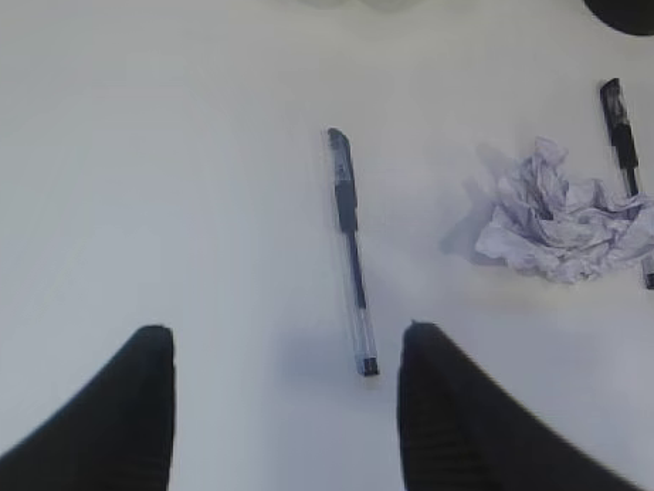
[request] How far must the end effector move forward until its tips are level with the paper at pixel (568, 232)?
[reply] 10.6 in.
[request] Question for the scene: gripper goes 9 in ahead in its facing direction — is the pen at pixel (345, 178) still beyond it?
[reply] Yes.
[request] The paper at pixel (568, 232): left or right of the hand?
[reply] Right.
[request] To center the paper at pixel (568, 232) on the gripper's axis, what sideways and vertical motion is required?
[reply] Right: 6.5 in / down: 3.7 in.
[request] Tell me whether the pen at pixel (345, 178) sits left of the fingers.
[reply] No.
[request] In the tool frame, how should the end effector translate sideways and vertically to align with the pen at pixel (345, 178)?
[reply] Right: 1.5 in / down: 2.8 in.
